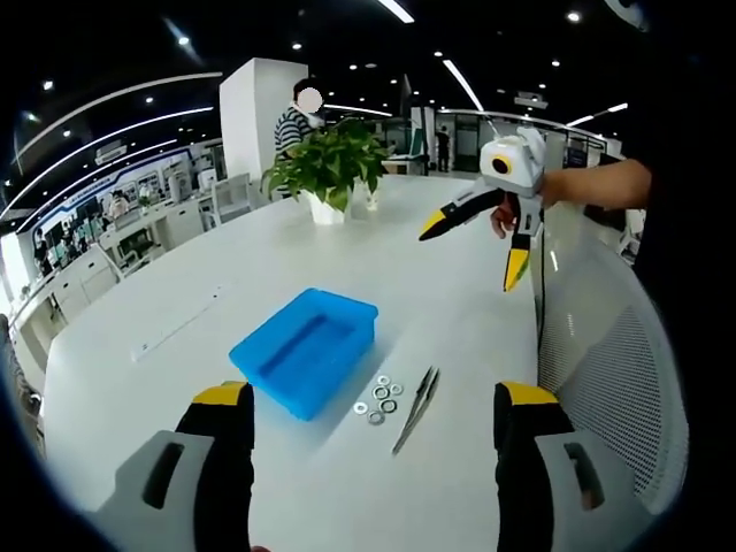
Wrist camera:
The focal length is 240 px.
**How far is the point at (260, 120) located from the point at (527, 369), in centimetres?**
357.9 cm

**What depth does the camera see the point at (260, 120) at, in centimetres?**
249.9 cm

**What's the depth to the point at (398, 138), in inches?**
210.9 in

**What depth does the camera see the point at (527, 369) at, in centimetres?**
25.7 cm

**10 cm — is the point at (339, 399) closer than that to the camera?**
No

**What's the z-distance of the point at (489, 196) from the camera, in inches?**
11.1 in

